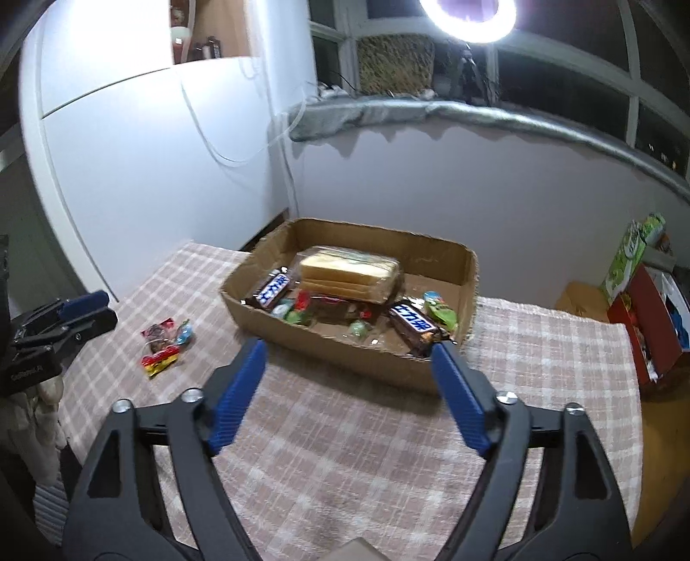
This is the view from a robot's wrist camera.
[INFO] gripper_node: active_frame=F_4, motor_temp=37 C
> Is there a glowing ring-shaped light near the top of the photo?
Yes, a bright ring light is glowing near the top.
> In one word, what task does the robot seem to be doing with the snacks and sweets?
Sorting
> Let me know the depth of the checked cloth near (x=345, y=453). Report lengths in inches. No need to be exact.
It's roughly 7 inches from the lens.
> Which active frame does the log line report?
The log line reports the active frame as F_4.
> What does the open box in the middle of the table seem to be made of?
It seems to be made of brown cardboard.
